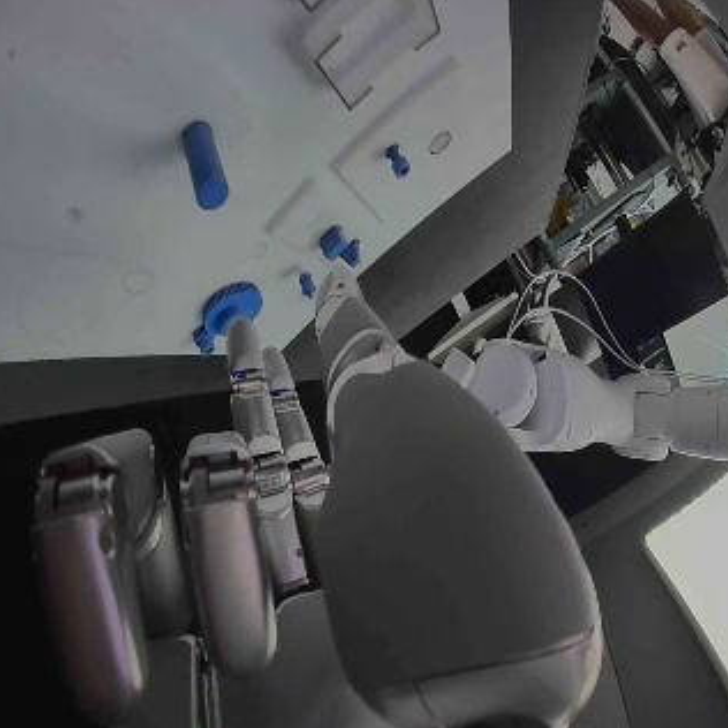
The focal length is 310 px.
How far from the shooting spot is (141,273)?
0.605ft

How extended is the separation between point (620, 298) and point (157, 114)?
1601 millimetres

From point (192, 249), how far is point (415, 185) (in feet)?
0.685

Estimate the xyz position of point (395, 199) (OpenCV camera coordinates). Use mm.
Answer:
(30, -132, 293)

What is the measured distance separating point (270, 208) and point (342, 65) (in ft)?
0.349

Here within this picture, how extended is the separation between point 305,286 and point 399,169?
12.8 centimetres

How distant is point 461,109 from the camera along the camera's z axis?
22.7cm

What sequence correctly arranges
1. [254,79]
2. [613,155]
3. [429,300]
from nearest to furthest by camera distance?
[254,79] < [429,300] < [613,155]

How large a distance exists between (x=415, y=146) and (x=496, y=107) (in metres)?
0.094

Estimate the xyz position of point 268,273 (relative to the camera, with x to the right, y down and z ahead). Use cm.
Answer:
(-9.1, -7.1, 28.7)

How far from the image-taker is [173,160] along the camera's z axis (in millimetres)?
137

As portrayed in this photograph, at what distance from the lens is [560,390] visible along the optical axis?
12.68 inches

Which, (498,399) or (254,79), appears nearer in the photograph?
(254,79)

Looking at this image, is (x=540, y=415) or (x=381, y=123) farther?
(x=540, y=415)

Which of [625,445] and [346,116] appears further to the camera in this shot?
[625,445]

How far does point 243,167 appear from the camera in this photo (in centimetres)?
17.4

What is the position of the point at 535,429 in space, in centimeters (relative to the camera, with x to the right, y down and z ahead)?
(20.2, 5.8, 32.8)

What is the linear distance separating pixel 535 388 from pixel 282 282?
0.917 ft

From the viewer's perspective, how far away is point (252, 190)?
0.640 ft

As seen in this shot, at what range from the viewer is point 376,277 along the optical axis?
0.441 m

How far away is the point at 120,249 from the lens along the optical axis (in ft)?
0.516

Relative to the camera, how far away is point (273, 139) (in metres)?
0.172

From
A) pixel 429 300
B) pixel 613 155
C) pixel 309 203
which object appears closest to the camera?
pixel 309 203
